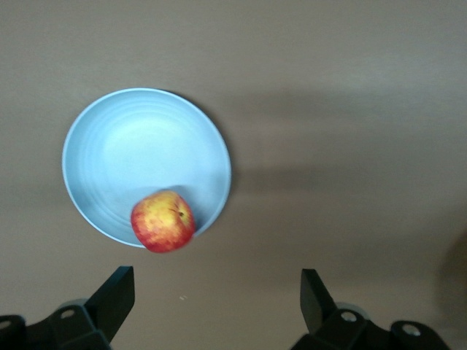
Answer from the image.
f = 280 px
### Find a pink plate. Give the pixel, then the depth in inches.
I can't see the pink plate here.

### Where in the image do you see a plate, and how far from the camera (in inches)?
(139, 153), 14 inches

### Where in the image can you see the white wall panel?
I don't see any white wall panel in this image.

